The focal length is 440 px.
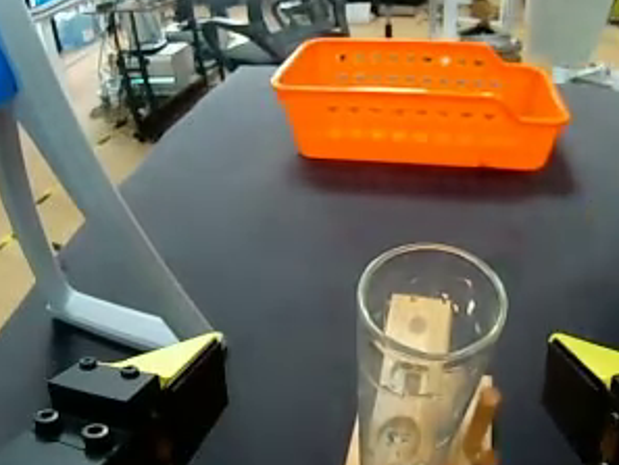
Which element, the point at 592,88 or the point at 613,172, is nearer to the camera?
the point at 613,172

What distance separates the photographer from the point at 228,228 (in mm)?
403

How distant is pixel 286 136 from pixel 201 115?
5.87 inches

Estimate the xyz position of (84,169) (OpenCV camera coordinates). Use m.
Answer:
(-0.116, -0.028, 0.204)

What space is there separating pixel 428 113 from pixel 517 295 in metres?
0.186

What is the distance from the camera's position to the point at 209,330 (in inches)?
11.40

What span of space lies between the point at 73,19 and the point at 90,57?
812 mm

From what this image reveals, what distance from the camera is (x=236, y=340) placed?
1.023 ft

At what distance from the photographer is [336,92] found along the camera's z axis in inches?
15.61

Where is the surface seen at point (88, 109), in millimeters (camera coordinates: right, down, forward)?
(-1532, -773, 2667)

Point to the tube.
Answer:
[426, 347]

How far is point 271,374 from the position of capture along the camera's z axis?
28.8cm

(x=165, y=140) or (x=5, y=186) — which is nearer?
(x=5, y=186)

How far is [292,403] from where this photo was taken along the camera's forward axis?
10.64 inches

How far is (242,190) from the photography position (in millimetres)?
443

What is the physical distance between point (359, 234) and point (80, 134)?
9.62 inches

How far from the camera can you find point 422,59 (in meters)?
0.489

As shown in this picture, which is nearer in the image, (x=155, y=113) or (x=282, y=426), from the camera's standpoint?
(x=282, y=426)
